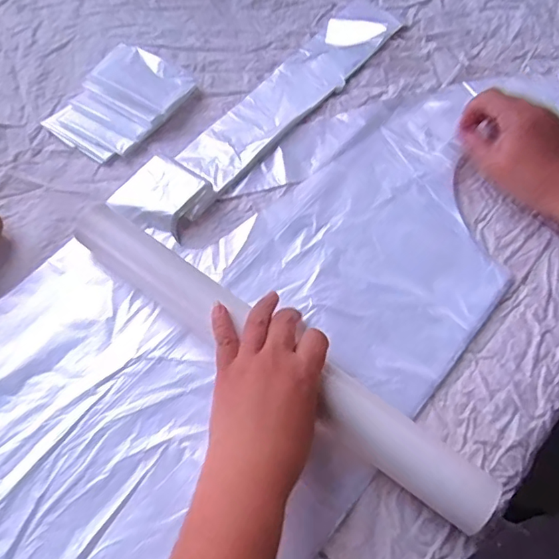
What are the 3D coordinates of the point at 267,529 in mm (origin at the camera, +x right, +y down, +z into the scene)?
(-6, 134, 278)

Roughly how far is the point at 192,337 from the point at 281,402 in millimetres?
114

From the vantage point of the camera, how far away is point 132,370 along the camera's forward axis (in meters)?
0.39

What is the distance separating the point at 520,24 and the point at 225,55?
1.057ft

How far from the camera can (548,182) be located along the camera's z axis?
413 mm

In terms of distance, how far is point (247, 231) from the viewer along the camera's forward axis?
1.457 ft

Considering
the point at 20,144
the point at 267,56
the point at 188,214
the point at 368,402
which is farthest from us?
the point at 267,56

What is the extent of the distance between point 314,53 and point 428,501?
0.44 metres

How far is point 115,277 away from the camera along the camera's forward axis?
425 mm

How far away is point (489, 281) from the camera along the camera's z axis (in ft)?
1.39

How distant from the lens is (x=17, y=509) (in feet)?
1.14

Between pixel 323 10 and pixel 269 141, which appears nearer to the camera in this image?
pixel 269 141

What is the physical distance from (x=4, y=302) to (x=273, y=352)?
0.23 m

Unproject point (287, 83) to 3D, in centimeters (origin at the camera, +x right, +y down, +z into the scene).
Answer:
(0.9, -20.3, 52.7)

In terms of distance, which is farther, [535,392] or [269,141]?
[269,141]

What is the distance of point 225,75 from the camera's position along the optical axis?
21.27 inches

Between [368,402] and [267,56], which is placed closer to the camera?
[368,402]

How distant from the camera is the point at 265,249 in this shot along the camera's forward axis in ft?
1.44

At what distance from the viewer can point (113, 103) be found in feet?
1.63

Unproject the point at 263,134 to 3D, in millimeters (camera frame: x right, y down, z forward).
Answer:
(-15, -141, 496)

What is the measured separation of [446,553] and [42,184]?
448 millimetres

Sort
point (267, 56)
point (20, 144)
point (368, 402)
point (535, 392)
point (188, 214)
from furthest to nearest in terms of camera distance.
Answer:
point (267, 56)
point (20, 144)
point (188, 214)
point (535, 392)
point (368, 402)

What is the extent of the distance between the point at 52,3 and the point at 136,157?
0.876ft
